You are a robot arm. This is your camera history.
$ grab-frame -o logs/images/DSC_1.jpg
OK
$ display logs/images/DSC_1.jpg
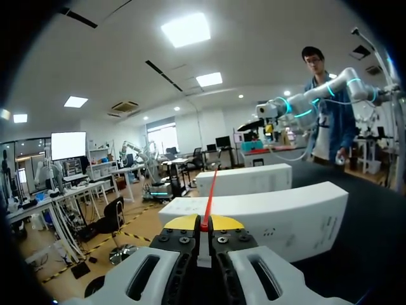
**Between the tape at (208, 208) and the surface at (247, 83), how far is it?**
approximately 4.14 m

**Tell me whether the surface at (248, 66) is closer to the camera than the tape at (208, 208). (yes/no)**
no

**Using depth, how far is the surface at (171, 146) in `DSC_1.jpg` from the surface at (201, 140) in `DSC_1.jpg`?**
approximately 1.25 m

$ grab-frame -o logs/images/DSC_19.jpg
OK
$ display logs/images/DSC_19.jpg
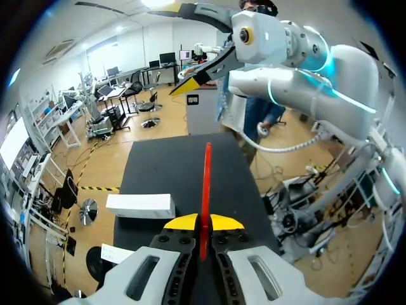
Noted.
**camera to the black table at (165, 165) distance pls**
approximately 0.70 m

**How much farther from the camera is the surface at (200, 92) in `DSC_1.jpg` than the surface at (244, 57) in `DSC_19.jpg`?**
3.55 m

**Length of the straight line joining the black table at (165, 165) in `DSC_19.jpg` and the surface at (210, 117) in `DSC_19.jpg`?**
approximately 1.37 m

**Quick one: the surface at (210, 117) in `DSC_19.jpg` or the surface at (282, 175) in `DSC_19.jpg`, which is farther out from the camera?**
the surface at (210, 117) in `DSC_19.jpg`

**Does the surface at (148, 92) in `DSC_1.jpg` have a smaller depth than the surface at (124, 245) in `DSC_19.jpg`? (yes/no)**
no

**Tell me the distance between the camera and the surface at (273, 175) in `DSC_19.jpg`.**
approximately 1.62 m

